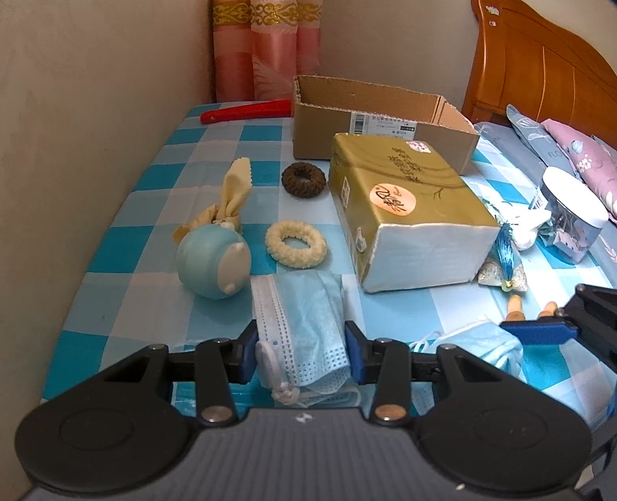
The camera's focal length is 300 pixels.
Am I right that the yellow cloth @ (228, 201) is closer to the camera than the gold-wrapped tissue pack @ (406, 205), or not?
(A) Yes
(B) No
B
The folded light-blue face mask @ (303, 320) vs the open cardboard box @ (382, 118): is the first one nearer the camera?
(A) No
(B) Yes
B
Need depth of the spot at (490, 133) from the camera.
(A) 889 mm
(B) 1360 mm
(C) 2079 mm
A
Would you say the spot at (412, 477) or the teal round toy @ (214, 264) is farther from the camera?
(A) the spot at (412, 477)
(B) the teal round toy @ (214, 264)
B
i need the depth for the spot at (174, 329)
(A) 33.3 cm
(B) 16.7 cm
B
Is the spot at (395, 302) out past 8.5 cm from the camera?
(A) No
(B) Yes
B
